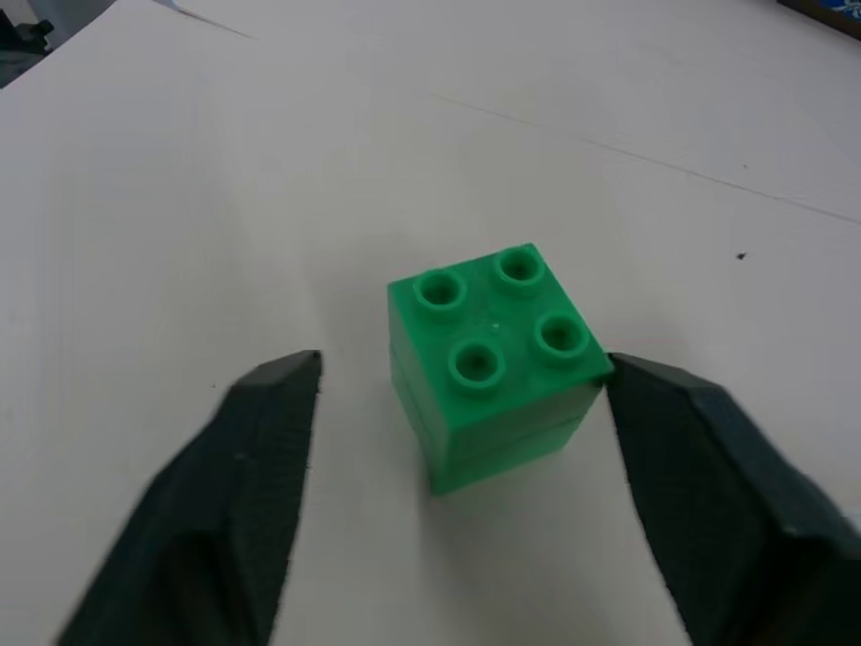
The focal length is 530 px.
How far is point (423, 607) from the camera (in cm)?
9.5
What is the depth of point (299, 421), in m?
0.086
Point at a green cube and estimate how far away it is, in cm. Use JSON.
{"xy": [501, 369], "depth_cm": 8.7}
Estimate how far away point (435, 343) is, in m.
0.093
